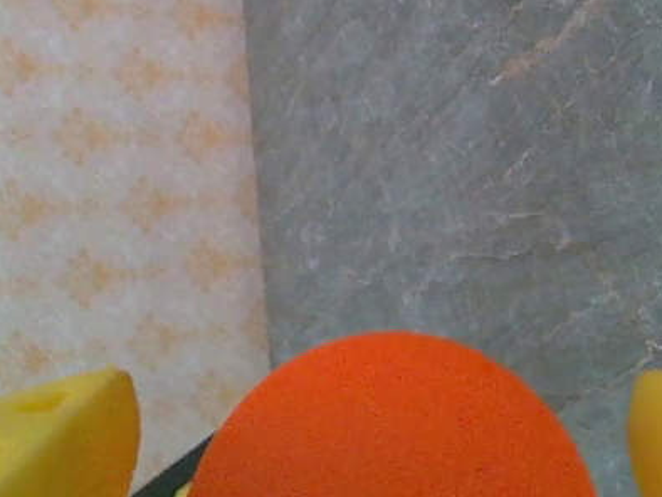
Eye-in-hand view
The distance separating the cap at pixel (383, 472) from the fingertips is 1.7 centimetres.
